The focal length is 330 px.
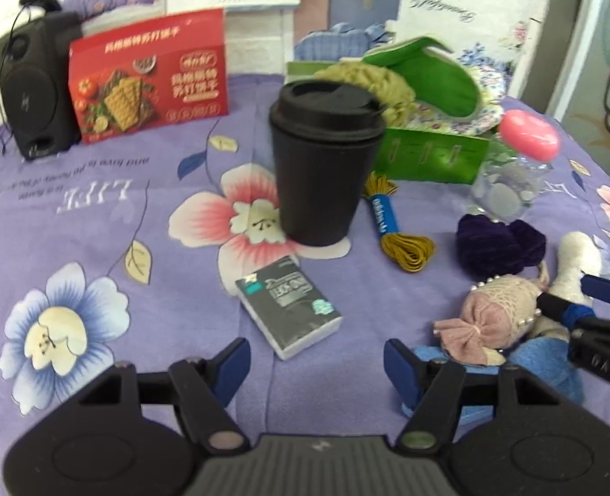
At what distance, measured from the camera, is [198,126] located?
41.3 centimetres

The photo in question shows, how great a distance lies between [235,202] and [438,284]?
0.197m

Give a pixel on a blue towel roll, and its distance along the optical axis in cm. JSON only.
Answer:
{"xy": [547, 365], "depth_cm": 15.6}

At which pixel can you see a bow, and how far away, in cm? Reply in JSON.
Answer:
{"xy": [473, 334], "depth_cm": 18.6}

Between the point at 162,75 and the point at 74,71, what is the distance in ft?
0.446

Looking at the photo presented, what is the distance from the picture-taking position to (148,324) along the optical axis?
21.1 centimetres

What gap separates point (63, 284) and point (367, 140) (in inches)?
10.64

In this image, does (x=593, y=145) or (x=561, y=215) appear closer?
(x=561, y=215)

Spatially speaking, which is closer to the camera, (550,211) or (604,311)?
(604,311)

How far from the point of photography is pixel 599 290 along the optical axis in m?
0.179

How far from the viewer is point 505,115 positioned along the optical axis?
0.250 metres

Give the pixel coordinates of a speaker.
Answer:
(35, 101)

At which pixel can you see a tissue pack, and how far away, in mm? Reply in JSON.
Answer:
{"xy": [290, 314], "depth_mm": 201}

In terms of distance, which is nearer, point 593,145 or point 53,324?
point 53,324

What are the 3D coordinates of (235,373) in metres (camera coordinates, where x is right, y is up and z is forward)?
(-0.027, -0.049, 0.119)

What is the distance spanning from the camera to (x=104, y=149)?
0.371 m

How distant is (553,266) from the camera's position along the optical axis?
27.4 centimetres

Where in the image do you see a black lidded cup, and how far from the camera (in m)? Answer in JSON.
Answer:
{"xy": [325, 167], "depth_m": 0.214}

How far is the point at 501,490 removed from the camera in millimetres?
37

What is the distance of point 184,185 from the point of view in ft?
1.052

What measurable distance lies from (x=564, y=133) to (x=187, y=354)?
32.21 inches

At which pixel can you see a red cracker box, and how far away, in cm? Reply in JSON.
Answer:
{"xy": [151, 76], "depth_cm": 36.2}

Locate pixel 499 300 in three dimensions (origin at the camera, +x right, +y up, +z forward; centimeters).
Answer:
(13.0, -3.4, 18.9)
